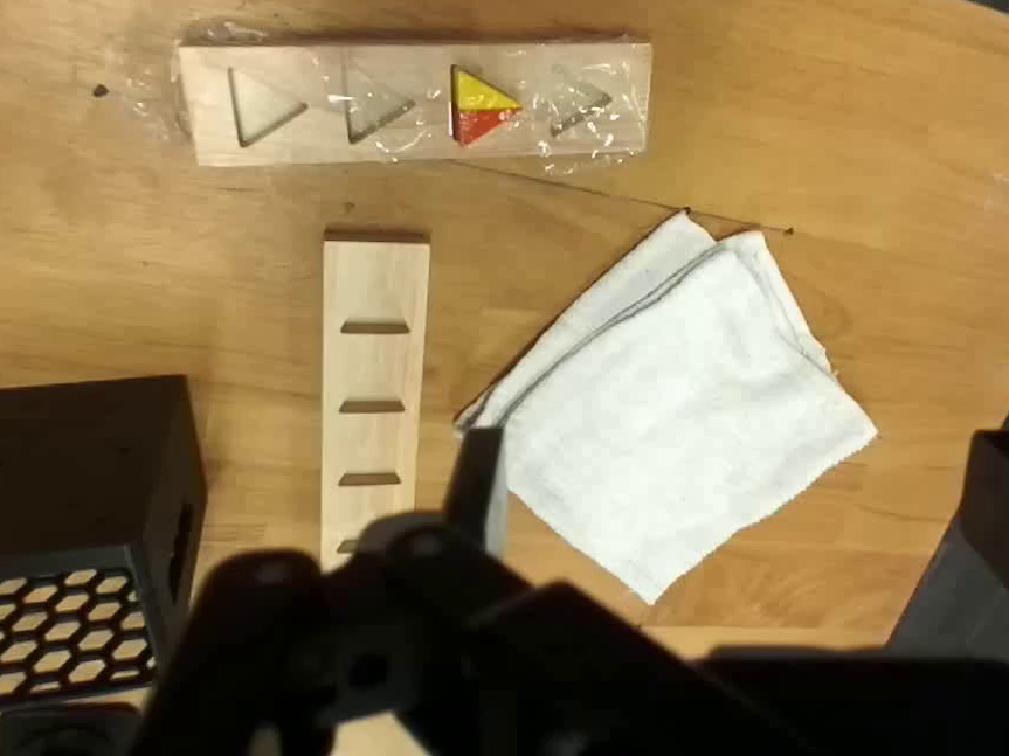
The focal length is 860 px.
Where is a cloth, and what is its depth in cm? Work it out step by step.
Position in the image: (674, 409)
Edges: (539, 516), (797, 307)
Size in pixels = √((797 − 539)² + (516 − 307)²) = 332 px
Physical size ≈ 20.8 cm
Distance from the camera = focal length × physical size ÷ size in pixels = 860 × 20.8 ÷ 332 = 53.9 cm
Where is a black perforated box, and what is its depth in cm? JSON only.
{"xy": [14, 497], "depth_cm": 34.9}
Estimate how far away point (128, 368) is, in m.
0.44
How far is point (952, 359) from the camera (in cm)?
58.6
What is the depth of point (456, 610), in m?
0.10
